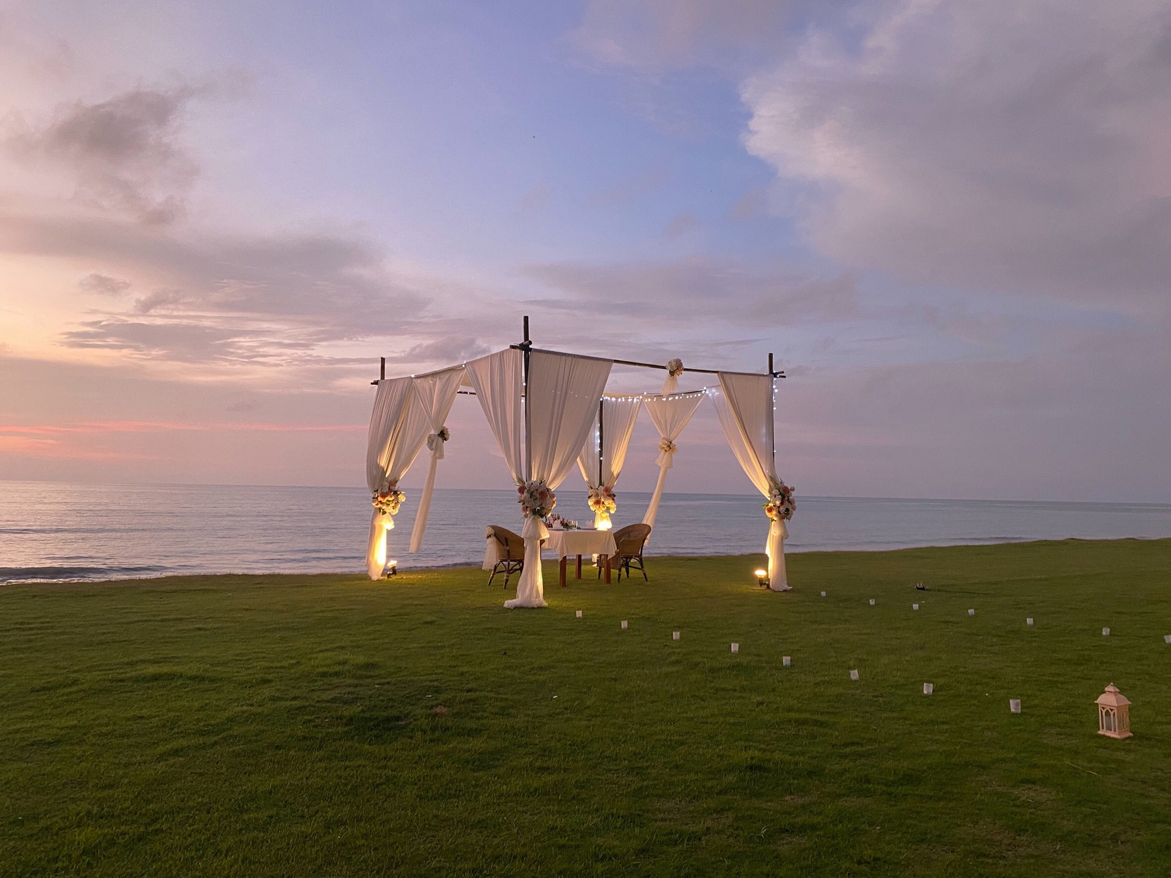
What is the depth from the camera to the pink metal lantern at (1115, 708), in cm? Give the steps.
Edges: (1112, 683), (1115, 738)
Actual size across the line of sight ≈ 27.8 cm
Apparent size = sqrt((1115 - 1112)^2 + (738 - 683)^2) = 55 px
Focal length ≈ 700 px
Depth = focal length * actual size / apparent size = 700 * 27.8 / 55 = 353.8 cm
